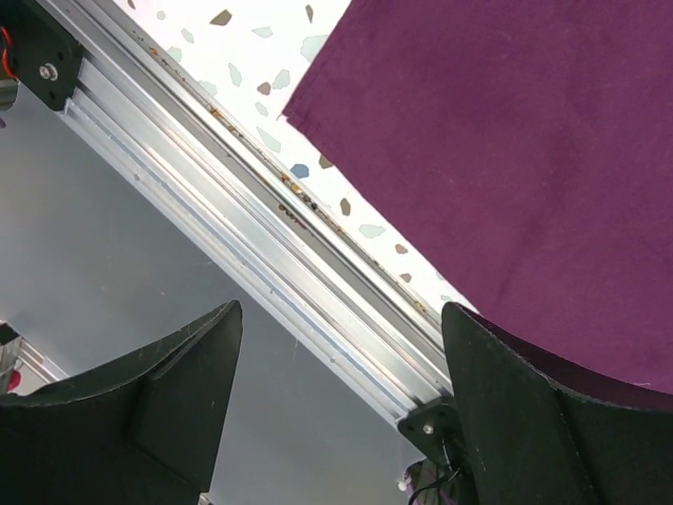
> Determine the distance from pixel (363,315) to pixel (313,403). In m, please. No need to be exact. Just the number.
0.14
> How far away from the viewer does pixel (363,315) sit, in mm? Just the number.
350
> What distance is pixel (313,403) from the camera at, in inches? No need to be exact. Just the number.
17
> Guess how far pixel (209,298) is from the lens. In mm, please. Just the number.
410
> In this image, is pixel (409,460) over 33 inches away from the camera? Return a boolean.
False
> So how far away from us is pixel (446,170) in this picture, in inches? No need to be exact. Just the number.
10
